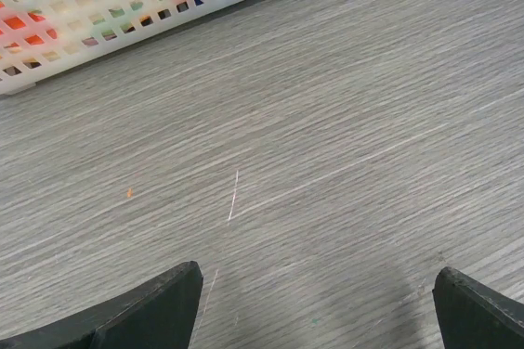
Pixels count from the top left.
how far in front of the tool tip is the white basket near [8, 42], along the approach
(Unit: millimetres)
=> 107
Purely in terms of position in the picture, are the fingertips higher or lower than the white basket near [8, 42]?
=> lower
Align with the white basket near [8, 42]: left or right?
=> left
